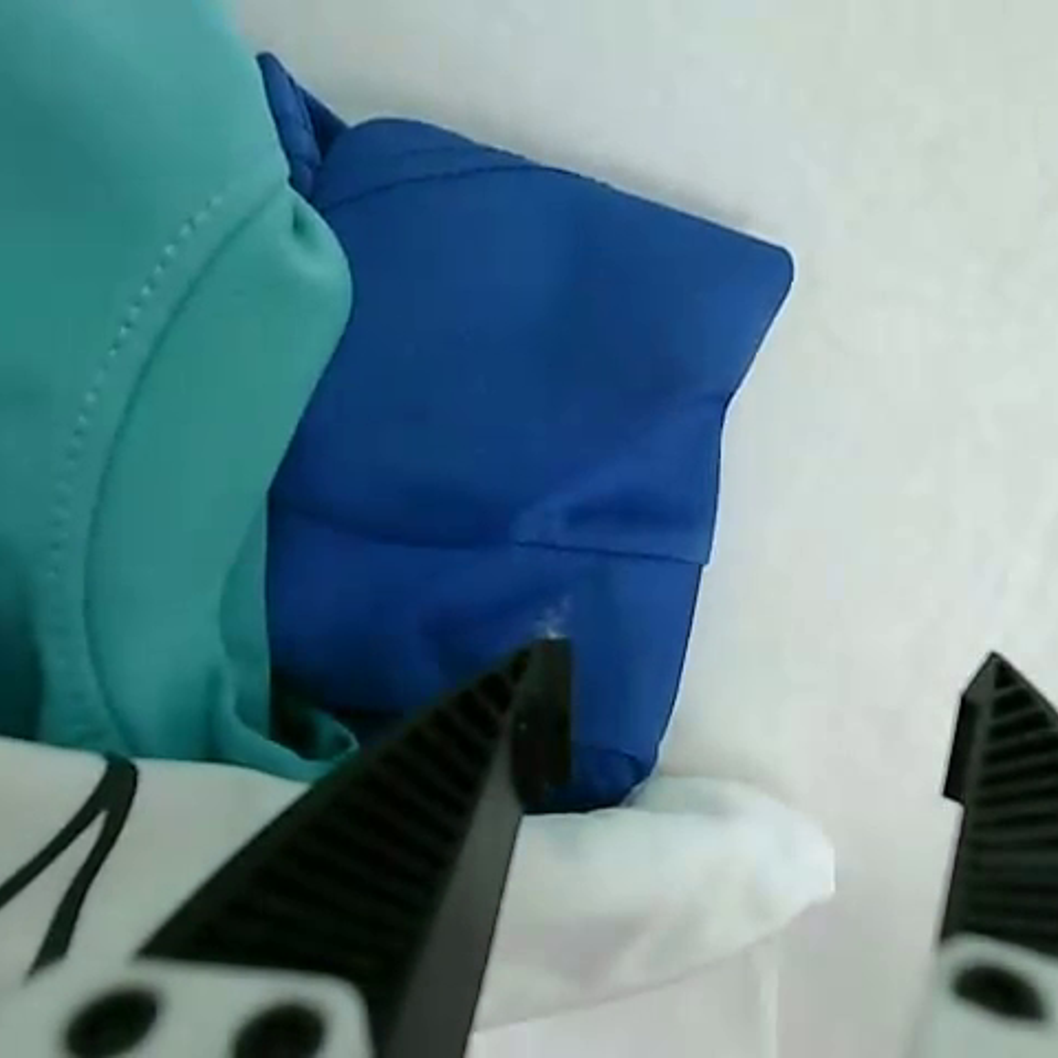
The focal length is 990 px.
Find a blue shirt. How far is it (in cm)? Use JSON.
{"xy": [508, 441], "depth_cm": 15.9}
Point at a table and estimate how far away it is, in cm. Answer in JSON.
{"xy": [1056, 331], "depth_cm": 17.6}
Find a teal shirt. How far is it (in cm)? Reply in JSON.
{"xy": [89, 331], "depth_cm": 12.6}
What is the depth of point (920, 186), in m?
0.171
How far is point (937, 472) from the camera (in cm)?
18.5
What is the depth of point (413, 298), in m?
0.151
